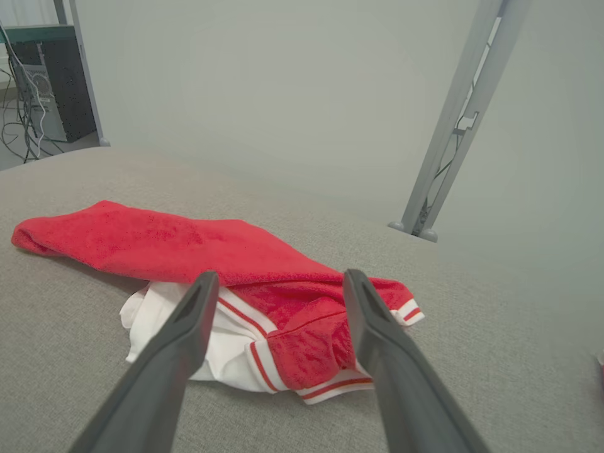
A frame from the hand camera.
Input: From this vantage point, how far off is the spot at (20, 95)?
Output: Maybe 1447 mm.
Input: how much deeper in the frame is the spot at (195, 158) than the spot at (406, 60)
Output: Approximately 280 mm.
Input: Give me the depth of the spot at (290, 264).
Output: That's 229 mm.
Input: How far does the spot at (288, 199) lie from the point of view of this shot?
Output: It's 514 mm away.
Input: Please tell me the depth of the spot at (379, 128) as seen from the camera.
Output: About 696 mm from the camera.
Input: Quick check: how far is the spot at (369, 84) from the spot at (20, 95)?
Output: About 1760 mm, straight-line.
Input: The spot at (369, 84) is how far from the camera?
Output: Roughly 665 mm from the viewpoint.
